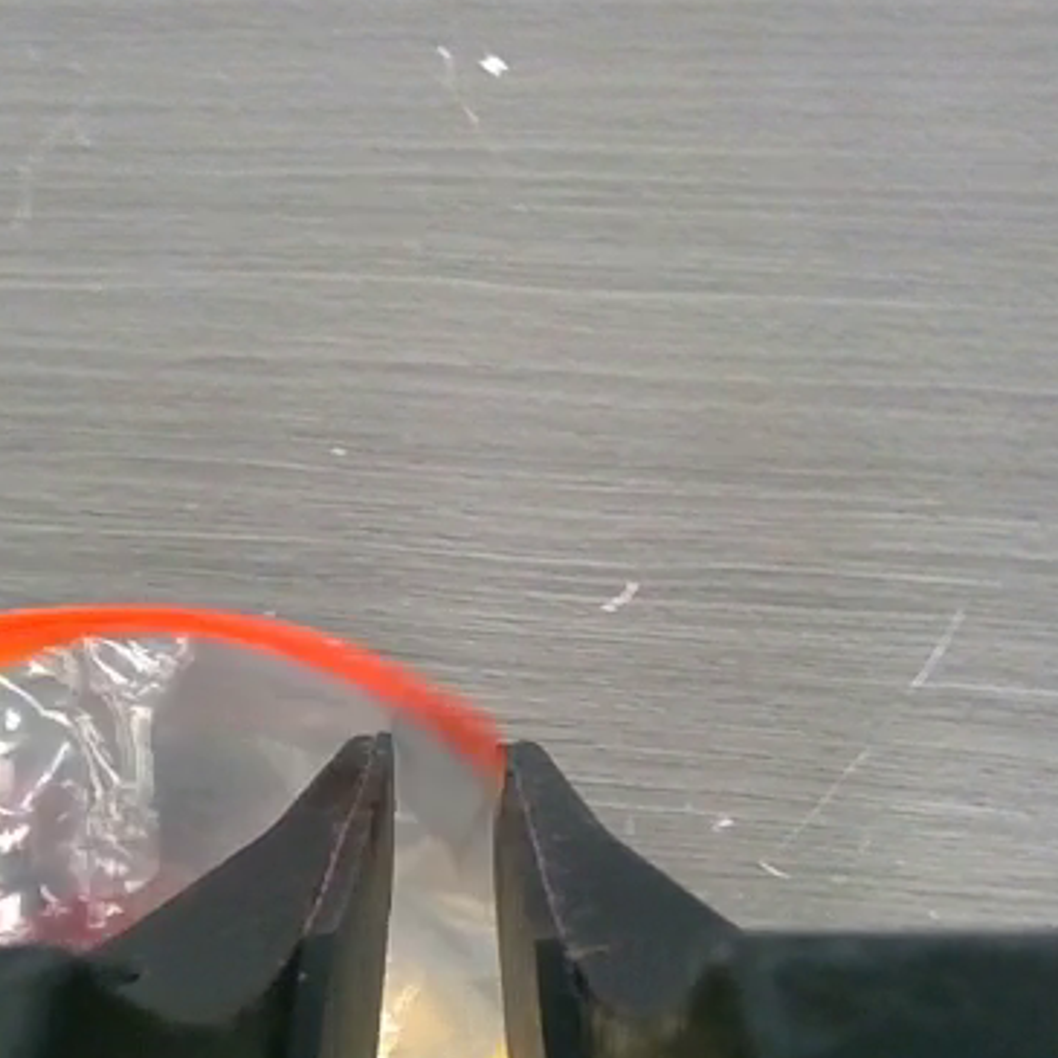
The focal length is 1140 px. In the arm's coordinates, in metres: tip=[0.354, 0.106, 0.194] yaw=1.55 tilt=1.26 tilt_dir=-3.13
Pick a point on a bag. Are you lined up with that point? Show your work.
Bag: pixel (18, 775)
Going straight down, the gripper lands at: (510, 932)
Offset right in the image ≈ -0.147 m
Offset up in the image ≈ 0.047 m
Image right, in the arm's axes = (cos(yaw), sin(yaw)) = (cos(1.55), sin(1.55)) = (0.021, 1.000)
Image up, in the arm's axes = (-sin(yaw), cos(yaw)) = (-1.000, 0.021)
Move = offset right · image right + offset up · image up = -0.147 · (0.021, 1.000) + 0.047 · (-1.000, 0.021) = (-0.050, -0.146) m
Target = tip + move = (0.354, 0.106) + (-0.050, -0.146) = (0.304, -0.040) m
Length of the move = √((-0.050)² + (-0.146)²) = 0.154 m
Lined up (within 0.02 m)? 0.154 ≥ 0.02, so no
